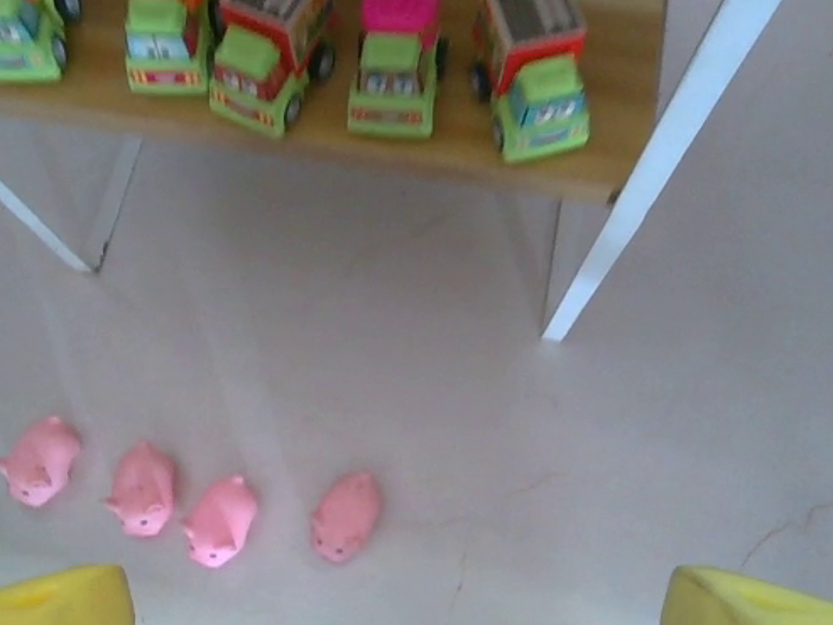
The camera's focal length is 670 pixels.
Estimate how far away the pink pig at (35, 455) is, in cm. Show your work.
Physical size ≈ 3.4 cm
Opposite edges: (20, 439), (64, 485)
Apparent size = √((64 − 20)² + (485 − 439)²) = 64 px
Distance from the camera = focal length × physical size / apparent size = 670 × 3.4 / 64 = 35.6 cm
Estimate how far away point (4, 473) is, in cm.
34.7
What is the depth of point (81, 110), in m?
0.247
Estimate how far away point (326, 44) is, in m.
0.237
